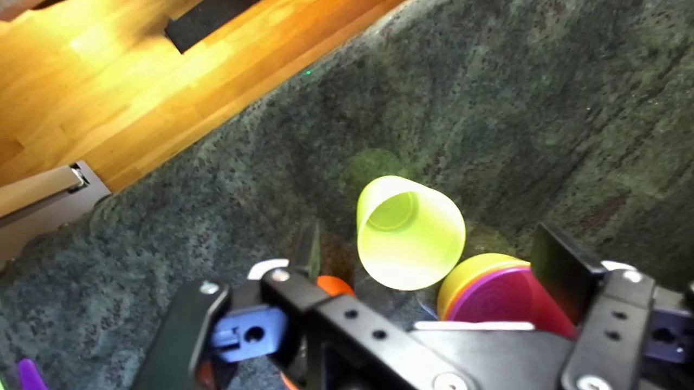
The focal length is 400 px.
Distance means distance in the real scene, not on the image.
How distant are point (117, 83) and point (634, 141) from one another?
1257 mm

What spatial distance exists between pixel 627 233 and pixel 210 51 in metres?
1.12

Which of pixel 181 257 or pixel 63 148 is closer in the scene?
pixel 181 257

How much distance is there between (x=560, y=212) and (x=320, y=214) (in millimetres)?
229

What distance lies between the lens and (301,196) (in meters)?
0.35

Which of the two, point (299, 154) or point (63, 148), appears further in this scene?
point (63, 148)

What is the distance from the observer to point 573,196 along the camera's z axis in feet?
1.24

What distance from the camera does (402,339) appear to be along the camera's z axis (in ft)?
0.27

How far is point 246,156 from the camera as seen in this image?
1.090ft

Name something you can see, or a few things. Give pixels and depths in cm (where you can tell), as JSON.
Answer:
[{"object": "orange cup", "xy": [334, 285]}, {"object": "dark stone counter", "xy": [216, 206], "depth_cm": 34.1}, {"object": "purple utensil", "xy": [32, 374]}]

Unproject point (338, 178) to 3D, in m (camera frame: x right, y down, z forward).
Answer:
(-0.011, -0.016, 0.346)

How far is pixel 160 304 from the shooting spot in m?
0.36

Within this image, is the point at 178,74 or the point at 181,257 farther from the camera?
the point at 178,74

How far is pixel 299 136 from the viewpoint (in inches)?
13.09

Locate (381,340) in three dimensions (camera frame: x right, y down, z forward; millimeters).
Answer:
(6, 30, 82)

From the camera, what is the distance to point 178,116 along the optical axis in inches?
46.94

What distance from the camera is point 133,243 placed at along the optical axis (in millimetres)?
341

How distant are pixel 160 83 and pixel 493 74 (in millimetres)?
1096
